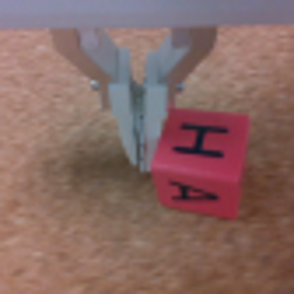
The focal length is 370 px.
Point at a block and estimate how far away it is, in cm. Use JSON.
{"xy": [197, 166], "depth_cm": 14.3}
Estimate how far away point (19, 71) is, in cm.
26.1
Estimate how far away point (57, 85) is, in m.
0.245
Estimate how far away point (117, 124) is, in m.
0.215
